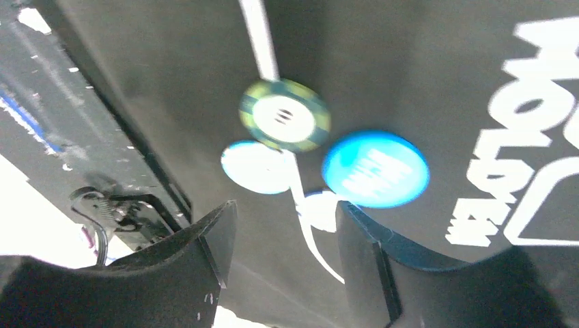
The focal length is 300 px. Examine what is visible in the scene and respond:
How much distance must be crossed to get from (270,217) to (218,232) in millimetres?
75

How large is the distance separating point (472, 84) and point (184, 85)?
10.8 centimetres

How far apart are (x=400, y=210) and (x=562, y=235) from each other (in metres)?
0.079

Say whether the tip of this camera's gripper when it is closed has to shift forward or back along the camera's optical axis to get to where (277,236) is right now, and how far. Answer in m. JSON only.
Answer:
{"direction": "forward", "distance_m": 0.057}

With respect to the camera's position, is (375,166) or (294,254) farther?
(294,254)

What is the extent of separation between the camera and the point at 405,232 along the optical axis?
17.1 centimetres

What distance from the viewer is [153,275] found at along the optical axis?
62mm

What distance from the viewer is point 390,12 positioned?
0.284 ft

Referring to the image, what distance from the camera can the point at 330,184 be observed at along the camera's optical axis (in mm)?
151

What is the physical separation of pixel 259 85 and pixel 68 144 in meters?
0.138

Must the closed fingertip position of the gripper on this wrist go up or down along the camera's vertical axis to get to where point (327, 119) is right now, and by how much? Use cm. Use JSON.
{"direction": "up", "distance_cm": 3.8}

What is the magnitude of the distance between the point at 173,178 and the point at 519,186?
0.585 ft

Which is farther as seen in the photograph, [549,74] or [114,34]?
[114,34]

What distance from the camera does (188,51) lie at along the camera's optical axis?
0.361 feet

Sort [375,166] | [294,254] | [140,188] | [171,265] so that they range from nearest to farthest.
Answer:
1. [171,265]
2. [375,166]
3. [140,188]
4. [294,254]

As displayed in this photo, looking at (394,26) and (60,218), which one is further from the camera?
(60,218)

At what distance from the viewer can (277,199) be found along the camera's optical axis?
0.566ft

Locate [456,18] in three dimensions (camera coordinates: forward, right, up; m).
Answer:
(0.084, 0.048, 0.043)

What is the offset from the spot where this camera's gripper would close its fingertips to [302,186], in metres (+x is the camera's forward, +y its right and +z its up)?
(0.009, 0.008, 0.009)

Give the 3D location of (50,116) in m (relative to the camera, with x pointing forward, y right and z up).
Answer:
(0.161, -0.132, 0.028)

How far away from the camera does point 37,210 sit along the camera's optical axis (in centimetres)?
26.7

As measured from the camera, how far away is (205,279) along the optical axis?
0.100 meters

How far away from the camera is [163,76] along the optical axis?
0.121m

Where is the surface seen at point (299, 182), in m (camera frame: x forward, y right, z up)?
(0.156, 0.005, -0.008)

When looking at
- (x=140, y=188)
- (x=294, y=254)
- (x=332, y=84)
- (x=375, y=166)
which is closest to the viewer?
(x=332, y=84)

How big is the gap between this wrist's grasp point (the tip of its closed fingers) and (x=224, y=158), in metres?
0.040

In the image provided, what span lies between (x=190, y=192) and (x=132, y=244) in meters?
0.129
